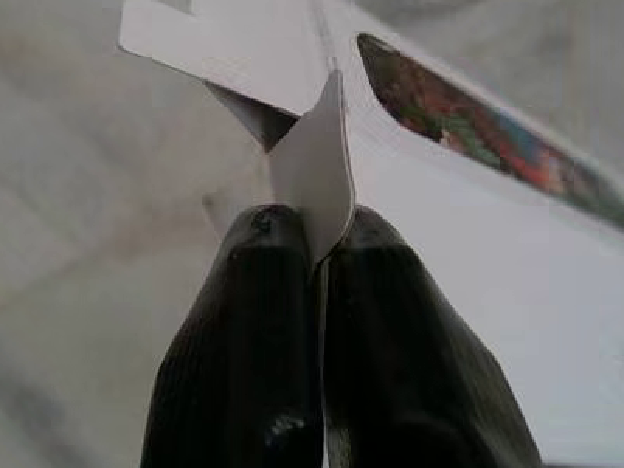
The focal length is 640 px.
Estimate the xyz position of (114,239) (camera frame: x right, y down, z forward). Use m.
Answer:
(-0.222, 0.006, 0.692)

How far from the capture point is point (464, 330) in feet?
0.231

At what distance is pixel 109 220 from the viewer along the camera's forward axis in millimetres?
693

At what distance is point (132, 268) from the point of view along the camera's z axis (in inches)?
27.07

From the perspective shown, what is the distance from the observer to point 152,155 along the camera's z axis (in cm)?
69.1

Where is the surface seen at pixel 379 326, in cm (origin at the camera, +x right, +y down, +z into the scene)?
(0.7, 1.0, 6.8)

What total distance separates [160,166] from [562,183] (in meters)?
0.552

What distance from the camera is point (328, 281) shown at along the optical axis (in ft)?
0.252

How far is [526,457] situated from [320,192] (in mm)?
42

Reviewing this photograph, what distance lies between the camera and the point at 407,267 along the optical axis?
7.3cm

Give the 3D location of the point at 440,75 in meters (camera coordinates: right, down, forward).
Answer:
(0.039, -0.049, 0.192)

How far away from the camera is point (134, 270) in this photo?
687 millimetres

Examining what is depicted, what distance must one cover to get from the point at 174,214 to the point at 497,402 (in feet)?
2.108

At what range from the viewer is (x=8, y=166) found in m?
0.723

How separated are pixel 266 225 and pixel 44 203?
700mm

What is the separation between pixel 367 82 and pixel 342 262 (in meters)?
0.088

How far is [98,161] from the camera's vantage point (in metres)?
0.701
